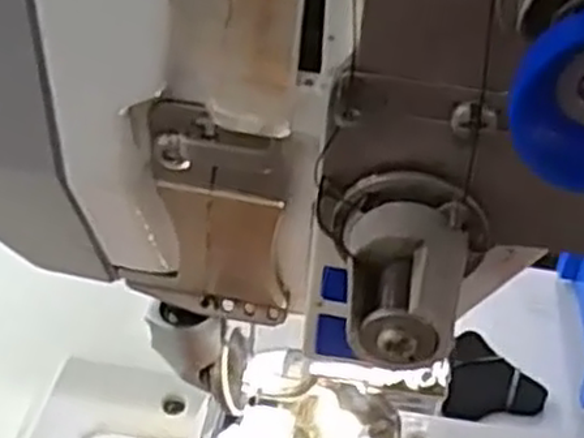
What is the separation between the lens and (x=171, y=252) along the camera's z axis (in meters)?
0.212

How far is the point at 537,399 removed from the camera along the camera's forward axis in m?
0.547

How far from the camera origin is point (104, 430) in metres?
0.483

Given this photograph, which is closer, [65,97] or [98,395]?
[65,97]

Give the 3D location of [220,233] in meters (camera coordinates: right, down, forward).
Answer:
(-0.016, 0.003, 0.201)

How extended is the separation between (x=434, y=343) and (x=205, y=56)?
0.064 meters

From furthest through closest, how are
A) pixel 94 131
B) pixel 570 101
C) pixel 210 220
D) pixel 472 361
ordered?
1. pixel 472 361
2. pixel 210 220
3. pixel 94 131
4. pixel 570 101

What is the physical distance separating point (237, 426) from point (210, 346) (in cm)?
3.4

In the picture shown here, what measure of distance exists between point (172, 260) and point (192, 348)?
0.191 ft

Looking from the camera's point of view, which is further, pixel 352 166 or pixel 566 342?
pixel 566 342

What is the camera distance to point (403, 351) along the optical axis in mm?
151

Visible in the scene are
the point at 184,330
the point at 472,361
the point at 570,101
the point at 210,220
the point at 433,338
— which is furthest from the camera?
the point at 472,361

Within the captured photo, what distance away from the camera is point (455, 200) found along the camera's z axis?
160 millimetres

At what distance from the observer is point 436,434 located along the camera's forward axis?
495 mm

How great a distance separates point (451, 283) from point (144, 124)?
70 mm

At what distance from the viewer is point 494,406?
542mm

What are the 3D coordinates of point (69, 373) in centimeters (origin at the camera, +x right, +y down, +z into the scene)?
(-12.7, 8.8, 50.6)

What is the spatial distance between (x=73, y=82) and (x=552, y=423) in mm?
446

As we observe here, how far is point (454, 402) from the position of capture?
1.778 feet

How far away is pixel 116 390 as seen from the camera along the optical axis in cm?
50.1

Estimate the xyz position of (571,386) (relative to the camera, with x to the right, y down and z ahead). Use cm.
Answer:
(18.0, 10.8, 56.0)

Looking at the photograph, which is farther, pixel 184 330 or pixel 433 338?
pixel 184 330
